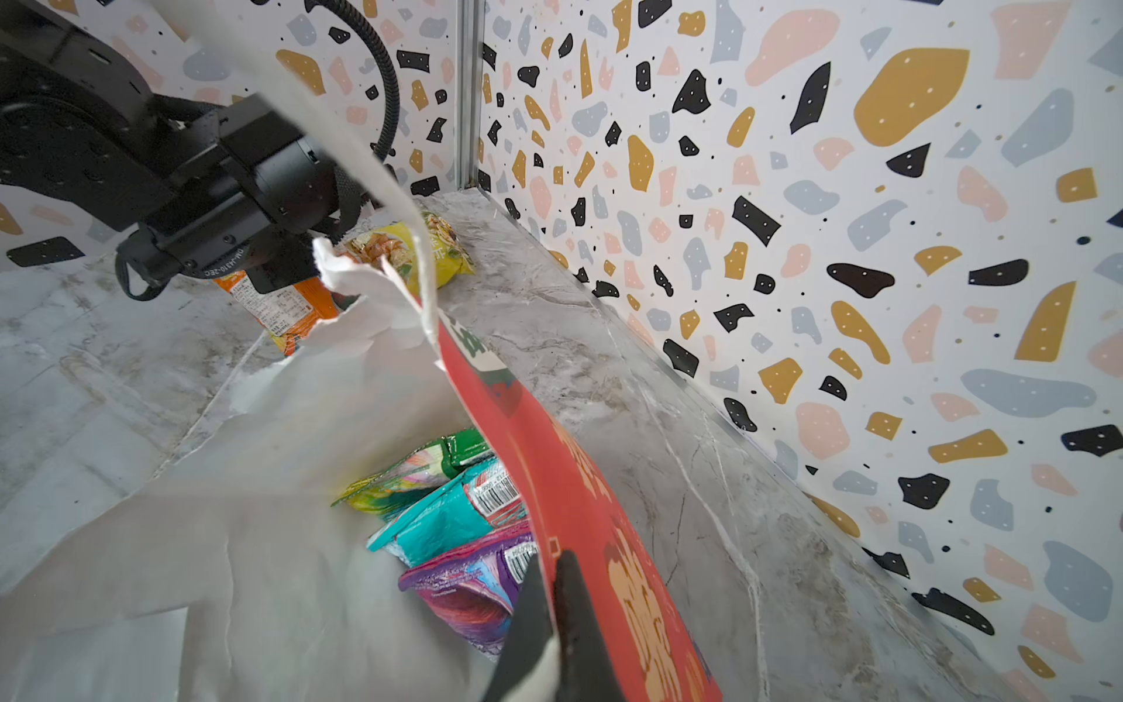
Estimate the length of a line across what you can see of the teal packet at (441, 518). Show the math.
True size ≈ 3.4 cm
Opposite edges: (430, 493), (455, 547)
Apparent size = √((455 - 430)² + (547 - 493)²) = 60 px
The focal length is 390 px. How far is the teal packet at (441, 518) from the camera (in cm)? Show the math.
Depth = focal length × true size / apparent size = 390 × 3.4 / 60 = 22.1 cm
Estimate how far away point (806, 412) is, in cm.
43.6
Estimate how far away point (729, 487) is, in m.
0.43
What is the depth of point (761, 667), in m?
0.32
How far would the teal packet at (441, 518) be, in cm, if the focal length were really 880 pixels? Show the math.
Depth = focal length × true size / apparent size = 880 × 3.4 / 60 = 49.9 cm
